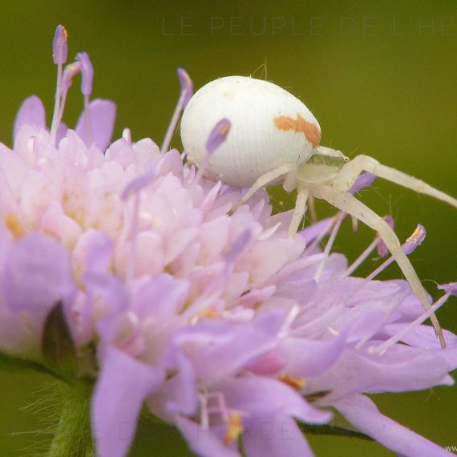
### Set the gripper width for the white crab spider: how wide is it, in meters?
0.006 metres

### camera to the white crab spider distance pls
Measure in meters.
0.062 metres

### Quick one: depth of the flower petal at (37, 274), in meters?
0.051 metres

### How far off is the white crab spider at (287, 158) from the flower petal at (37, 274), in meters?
0.016 metres

